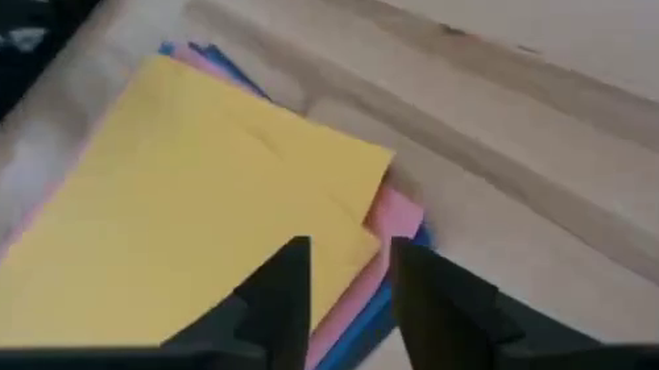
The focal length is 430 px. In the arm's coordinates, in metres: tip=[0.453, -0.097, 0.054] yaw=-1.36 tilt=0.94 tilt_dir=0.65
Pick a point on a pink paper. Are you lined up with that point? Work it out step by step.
Pink paper: pixel (394, 219)
Spot straight below the gripper: (431, 303)
Gap right in the picture ≈ -0.011 m
Gap up in the picture ≈ 0.035 m
Picture right, in the arm's axes = (cos(yaw), sin(yaw)) = (cos(-1.36), sin(-1.36)) = (0.209, -0.978)
Picture up, in the arm's axes = (-sin(yaw), cos(yaw)) = (0.978, 0.209)
Move = gap right × picture right + gap up × picture up = -0.011 × (0.209, -0.978) + 0.035 × (0.978, 0.209) = (0.032, 0.018) m
Target = tip + move = (0.453, -0.097) + (0.032, 0.018) = (0.485, -0.079) m
Distance to move = √(0.032² + 0.018²) = 0.037 m
Lined up (within 0.02 m)? 0.037 ≥ 0.02, so no
